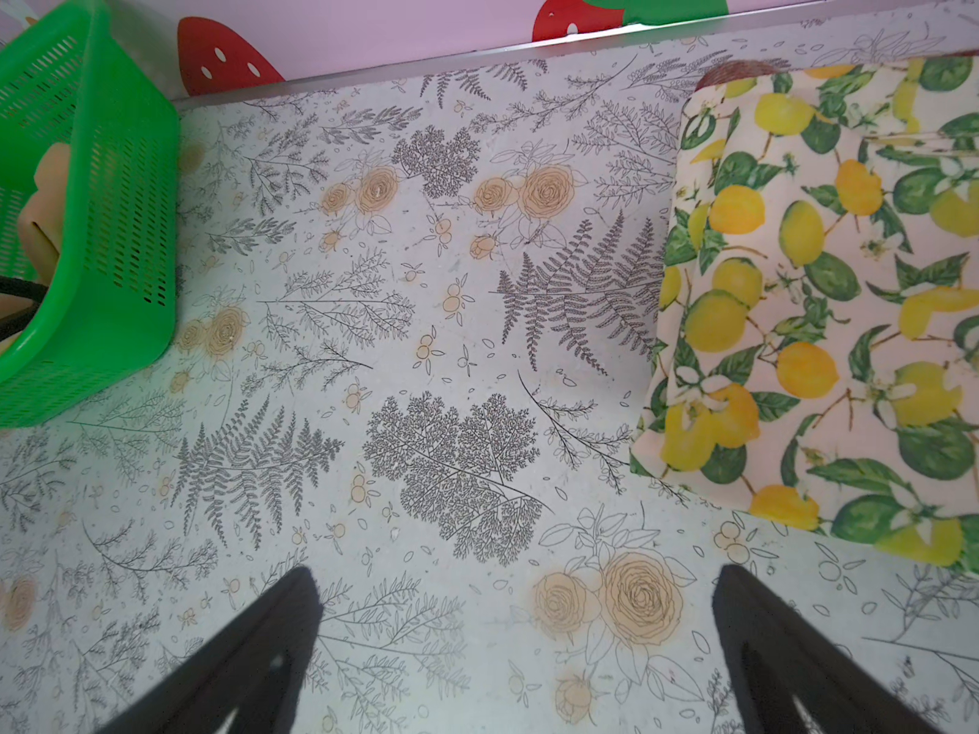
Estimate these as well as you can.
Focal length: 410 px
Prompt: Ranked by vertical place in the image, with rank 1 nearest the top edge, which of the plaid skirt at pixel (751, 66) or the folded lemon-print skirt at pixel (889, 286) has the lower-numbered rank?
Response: The plaid skirt

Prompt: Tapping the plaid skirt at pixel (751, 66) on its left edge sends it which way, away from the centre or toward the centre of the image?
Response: Away from the centre

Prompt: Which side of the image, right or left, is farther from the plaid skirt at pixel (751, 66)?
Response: Left

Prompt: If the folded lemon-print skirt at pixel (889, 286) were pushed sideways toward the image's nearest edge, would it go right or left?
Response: Right

